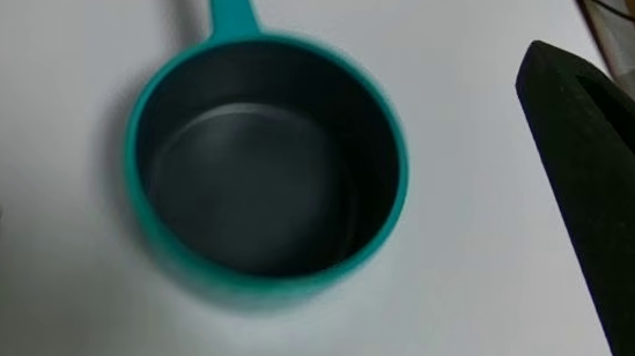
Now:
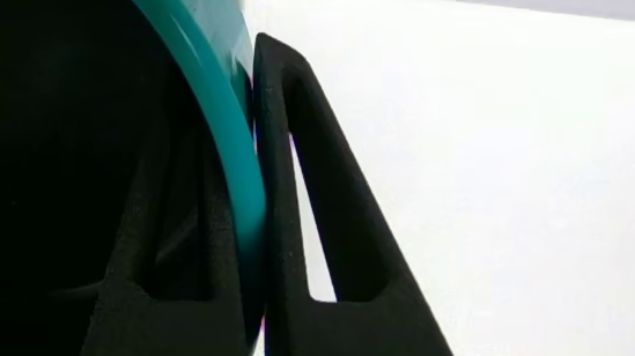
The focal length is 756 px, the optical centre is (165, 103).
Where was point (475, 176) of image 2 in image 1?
out of view
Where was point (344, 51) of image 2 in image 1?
out of view
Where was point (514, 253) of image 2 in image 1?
out of view
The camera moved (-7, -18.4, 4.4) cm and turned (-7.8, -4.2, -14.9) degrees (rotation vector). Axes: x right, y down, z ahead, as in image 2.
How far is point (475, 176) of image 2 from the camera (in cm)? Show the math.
Same point in image 1: out of view, so can't triangulate
Depth ≈ 37.3 cm
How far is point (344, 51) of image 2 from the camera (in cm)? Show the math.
Same point in image 1: out of view, so can't triangulate
Depth ≈ 39.1 cm
